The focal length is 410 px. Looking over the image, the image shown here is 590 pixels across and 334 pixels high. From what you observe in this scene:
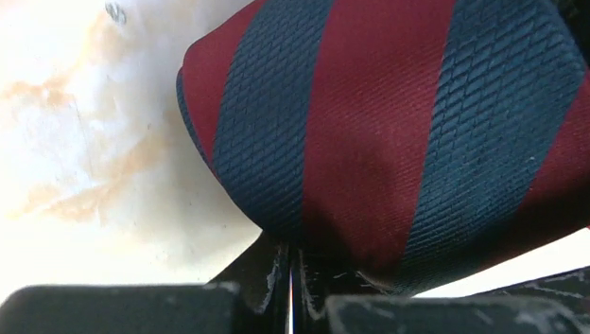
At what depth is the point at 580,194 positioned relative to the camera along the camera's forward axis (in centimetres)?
7.9

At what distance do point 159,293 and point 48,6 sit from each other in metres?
0.098

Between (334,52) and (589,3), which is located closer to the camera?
(334,52)

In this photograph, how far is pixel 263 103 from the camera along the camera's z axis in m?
0.085

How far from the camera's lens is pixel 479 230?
8.3 cm

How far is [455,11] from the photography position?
7.2 centimetres

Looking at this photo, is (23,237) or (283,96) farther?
(23,237)

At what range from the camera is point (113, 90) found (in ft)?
0.372

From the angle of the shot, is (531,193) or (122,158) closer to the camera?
(531,193)

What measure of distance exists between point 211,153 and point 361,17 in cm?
4.3

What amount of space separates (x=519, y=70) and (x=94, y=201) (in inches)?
4.52

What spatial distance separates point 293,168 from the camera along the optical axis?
0.086m

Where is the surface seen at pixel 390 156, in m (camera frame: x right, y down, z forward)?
(0.019, -0.002, 0.079)

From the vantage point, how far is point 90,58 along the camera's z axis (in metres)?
0.108

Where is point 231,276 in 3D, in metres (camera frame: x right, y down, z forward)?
(-0.013, 0.023, 0.086)

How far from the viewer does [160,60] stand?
116 millimetres

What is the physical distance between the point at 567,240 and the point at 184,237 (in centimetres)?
23.8

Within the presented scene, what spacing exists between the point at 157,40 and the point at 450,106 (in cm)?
8.2

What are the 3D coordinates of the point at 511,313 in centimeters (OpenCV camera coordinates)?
(1.7, 1.2, 3.3)

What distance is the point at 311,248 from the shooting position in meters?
0.101

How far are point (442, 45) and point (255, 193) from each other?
4.8cm
